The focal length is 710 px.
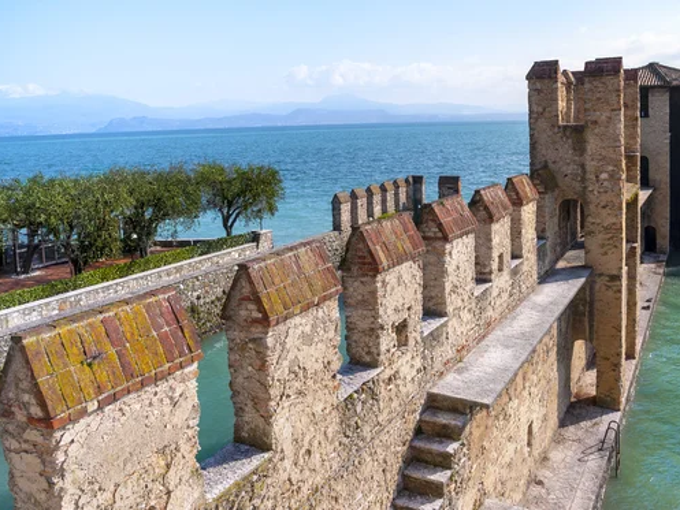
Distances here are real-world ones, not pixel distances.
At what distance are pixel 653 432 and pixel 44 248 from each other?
2098 cm

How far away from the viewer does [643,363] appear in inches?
718

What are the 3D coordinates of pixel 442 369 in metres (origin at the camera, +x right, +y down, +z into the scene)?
(1.13, 1.26, 7.79)

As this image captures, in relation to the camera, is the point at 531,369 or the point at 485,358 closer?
the point at 485,358

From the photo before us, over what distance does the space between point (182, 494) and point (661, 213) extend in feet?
105

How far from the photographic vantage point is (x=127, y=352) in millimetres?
3825

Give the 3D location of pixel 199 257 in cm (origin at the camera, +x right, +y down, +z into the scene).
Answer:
(-432, 8, 2175)

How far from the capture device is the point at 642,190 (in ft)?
99.9

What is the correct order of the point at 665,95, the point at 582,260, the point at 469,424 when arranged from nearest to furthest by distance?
the point at 469,424 → the point at 582,260 → the point at 665,95

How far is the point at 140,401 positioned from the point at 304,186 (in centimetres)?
7072

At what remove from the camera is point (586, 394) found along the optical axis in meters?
14.0

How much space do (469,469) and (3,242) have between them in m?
19.2

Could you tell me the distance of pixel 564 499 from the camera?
33.6 feet

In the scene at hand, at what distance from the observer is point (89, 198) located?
73.5ft

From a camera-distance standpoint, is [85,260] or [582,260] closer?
[582,260]

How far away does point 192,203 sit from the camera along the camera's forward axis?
27.0m

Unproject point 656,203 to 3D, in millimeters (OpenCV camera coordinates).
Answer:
(14161, -2329, 31838)

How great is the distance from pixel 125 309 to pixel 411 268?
134 inches

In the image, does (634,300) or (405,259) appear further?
(634,300)

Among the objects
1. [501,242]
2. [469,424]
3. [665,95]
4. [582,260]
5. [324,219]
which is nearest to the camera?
[469,424]

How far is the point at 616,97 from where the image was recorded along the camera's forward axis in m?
12.3

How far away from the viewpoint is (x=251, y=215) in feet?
99.6

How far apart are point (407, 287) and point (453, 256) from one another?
1265 millimetres
